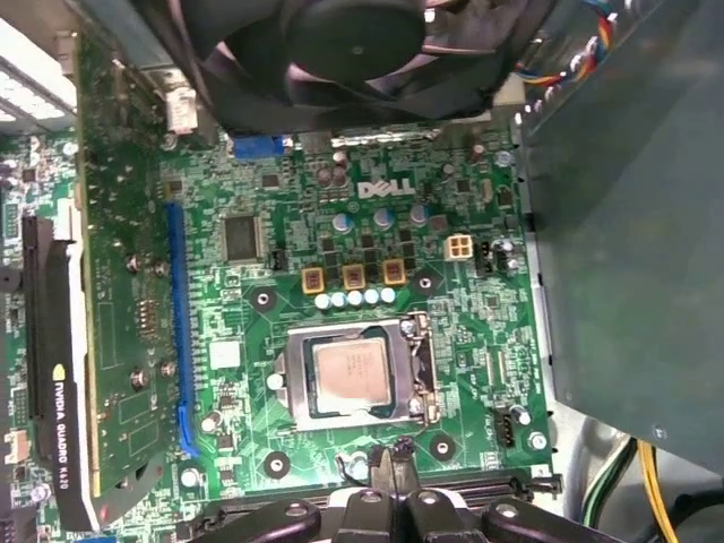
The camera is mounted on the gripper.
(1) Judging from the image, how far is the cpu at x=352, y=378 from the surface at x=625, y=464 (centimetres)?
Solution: Best guess: 12.3 centimetres.
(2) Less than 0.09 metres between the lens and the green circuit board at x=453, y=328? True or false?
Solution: False.
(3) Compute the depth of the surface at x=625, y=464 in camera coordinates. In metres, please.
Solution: The surface at x=625, y=464 sits about 0.191 metres away.
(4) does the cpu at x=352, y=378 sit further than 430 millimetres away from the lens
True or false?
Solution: False.
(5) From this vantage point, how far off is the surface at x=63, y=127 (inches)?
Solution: It's 8.2 inches away.
